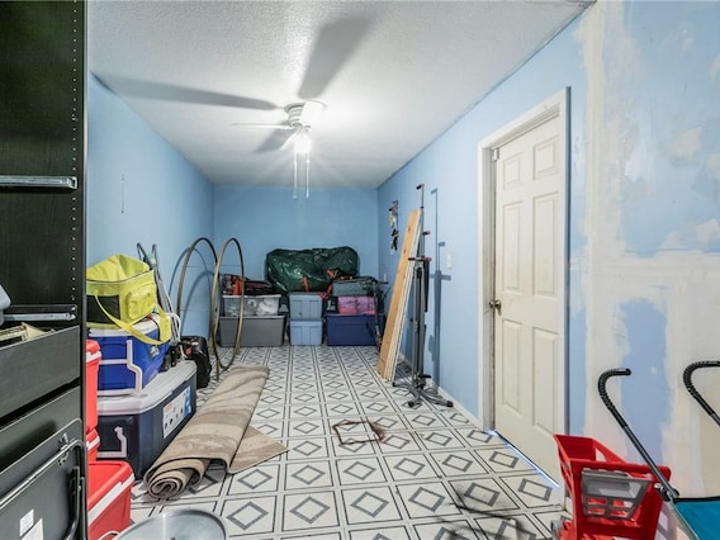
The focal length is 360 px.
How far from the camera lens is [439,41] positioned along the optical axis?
6.43 ft

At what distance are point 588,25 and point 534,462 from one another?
92.8 inches

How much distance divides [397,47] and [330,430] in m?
2.53

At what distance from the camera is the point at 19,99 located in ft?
3.65

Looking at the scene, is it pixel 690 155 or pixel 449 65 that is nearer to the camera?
pixel 690 155

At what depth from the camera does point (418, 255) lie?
12.5ft

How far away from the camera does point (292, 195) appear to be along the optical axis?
614 centimetres

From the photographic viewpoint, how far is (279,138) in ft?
11.4

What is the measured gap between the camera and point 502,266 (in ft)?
8.55

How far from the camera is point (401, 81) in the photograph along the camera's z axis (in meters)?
2.40

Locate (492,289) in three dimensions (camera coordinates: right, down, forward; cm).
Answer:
(96, 14, 270)

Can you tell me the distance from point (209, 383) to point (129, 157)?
2.22 meters

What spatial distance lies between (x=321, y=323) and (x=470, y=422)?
2.95m

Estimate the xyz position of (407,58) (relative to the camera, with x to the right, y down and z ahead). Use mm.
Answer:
(272, -1230, 2122)

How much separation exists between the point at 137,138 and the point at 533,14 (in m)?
2.84

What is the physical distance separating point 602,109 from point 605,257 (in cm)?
65

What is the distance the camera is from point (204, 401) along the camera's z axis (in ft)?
10.2

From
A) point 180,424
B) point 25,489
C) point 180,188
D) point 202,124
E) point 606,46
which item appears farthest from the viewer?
point 180,188

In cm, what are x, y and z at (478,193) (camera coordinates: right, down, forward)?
(87, -57, 273)

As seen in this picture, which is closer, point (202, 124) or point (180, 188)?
point (202, 124)

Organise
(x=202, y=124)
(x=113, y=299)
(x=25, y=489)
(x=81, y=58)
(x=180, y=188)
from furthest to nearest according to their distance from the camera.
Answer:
1. (x=180, y=188)
2. (x=202, y=124)
3. (x=113, y=299)
4. (x=81, y=58)
5. (x=25, y=489)

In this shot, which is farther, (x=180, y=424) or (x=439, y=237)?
(x=439, y=237)

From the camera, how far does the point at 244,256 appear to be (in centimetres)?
600
